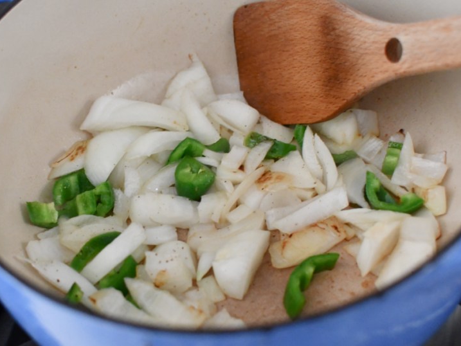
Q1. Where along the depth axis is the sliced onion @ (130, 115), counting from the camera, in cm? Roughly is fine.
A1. About 51 centimetres from the camera.

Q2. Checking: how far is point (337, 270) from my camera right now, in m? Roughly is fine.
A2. It's 0.46 metres away.

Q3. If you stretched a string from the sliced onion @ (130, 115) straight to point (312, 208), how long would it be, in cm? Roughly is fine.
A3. Straight line: 11 centimetres.

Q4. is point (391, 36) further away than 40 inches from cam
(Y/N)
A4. N

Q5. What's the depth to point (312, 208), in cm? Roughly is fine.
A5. 47 centimetres or so.

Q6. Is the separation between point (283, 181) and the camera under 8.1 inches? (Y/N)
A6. N

